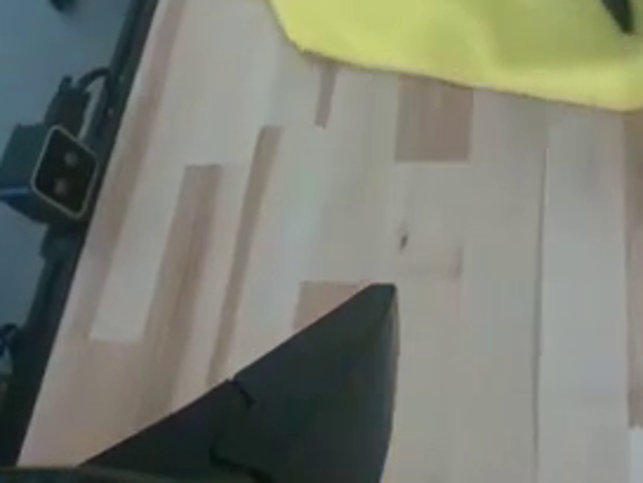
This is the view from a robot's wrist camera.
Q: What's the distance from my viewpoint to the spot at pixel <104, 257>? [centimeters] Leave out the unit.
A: 48.4
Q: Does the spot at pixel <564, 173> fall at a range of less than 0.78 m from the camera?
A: Yes.
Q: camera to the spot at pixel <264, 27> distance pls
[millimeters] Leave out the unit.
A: 521
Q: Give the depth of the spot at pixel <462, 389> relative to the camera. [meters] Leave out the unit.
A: 0.385
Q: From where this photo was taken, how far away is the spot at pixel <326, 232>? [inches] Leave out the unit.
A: 17.5
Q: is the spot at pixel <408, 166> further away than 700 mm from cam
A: No.
